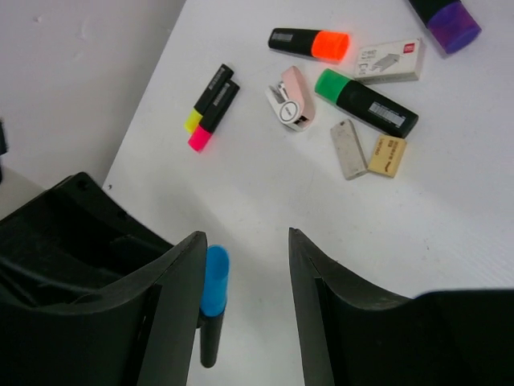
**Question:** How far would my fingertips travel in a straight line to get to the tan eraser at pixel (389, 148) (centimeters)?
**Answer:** Approx. 17.3cm.

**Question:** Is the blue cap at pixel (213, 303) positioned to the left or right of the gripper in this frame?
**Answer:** Left.

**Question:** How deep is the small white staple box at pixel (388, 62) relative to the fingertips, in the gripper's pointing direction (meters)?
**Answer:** Approx. 0.180m.

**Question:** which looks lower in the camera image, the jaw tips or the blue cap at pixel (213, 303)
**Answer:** The blue cap at pixel (213, 303).

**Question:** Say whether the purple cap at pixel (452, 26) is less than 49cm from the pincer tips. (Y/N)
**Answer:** Y.

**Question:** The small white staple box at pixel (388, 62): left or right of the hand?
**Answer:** Right.

